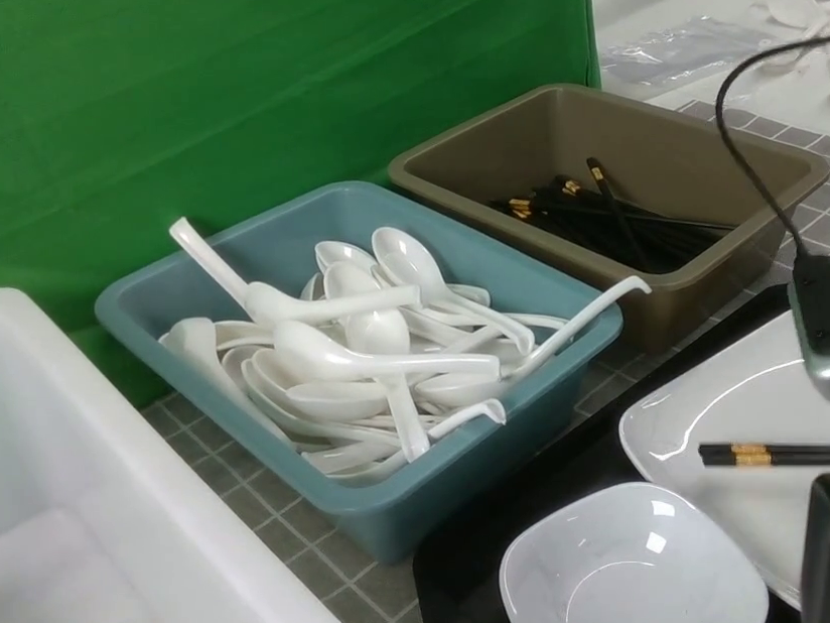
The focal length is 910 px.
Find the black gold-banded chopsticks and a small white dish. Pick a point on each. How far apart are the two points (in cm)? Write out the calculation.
Black gold-banded chopsticks: pixel (817, 453), depth ≈ 56.9 cm
Small white dish: pixel (633, 575), depth ≈ 50.6 cm
Offset across the image ≈ 13.4 cm
Depth offset = 56.9 - 50.6 = 6.3 cm
Straight-line distance = sqrt(offset across the image^2 + depth offset^2) = sqrt(13.4^2 + 6.3^2) = 14.8 cm
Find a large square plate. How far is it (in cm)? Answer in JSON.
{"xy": [727, 409], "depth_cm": 60.7}
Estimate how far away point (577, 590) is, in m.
0.500
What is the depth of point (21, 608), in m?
0.526
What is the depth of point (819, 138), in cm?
91.9
